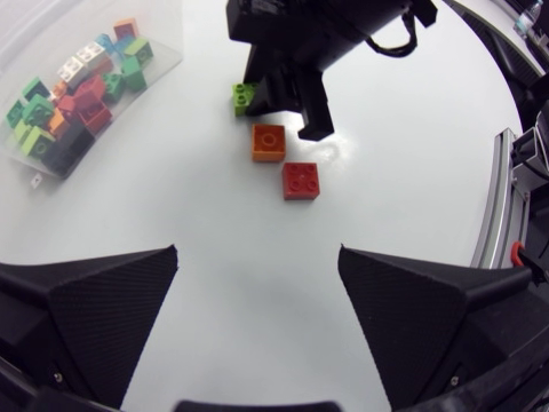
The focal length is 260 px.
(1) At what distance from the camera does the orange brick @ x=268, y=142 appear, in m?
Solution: The depth is 0.257 m.
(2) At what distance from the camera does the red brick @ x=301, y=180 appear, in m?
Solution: The depth is 0.239 m.
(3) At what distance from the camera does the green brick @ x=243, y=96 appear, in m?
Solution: The depth is 0.266 m.
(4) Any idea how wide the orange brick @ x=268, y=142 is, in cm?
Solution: About 3.3 cm.
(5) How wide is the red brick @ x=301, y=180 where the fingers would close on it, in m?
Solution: About 0.034 m.
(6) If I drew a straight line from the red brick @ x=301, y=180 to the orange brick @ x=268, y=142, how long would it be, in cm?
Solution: ~5.2 cm
